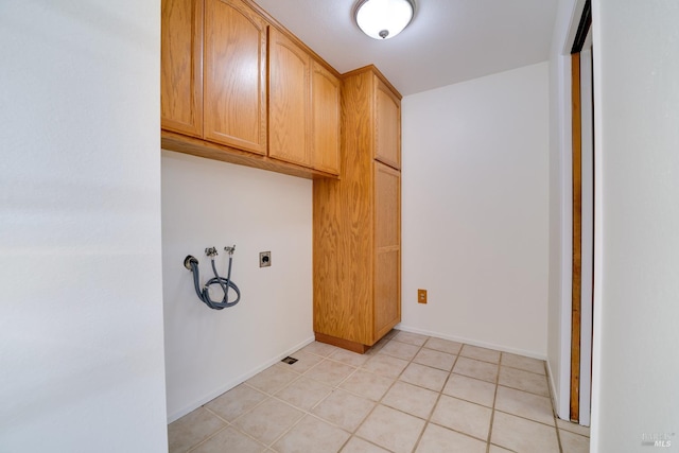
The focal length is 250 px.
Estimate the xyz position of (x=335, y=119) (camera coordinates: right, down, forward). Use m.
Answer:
(-0.03, -0.87, 2.04)

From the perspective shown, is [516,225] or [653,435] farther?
[516,225]

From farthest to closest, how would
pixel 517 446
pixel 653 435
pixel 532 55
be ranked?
pixel 532 55
pixel 517 446
pixel 653 435

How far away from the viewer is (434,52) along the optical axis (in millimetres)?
1825

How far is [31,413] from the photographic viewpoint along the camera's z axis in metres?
0.48

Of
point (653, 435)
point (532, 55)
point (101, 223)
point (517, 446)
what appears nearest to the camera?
point (653, 435)

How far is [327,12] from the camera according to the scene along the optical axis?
4.81ft

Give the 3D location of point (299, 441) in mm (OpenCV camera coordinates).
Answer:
(-192, 1037, 1212)

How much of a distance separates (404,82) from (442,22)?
0.68 meters

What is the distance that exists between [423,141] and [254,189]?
5.31ft

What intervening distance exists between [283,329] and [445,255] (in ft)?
5.06

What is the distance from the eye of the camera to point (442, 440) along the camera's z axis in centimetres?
121

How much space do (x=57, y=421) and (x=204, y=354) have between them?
1074 millimetres

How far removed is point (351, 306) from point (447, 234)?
1.07 meters

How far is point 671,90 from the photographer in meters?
0.40

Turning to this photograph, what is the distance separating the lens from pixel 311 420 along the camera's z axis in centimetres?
134

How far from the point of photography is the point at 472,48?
1.78 metres

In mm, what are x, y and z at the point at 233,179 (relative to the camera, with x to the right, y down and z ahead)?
(-692, -306, 1649)

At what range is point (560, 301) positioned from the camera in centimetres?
132

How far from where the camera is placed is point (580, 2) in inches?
39.6

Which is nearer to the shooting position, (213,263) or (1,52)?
(1,52)

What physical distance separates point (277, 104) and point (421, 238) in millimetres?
1677

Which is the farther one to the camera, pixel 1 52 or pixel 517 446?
pixel 517 446
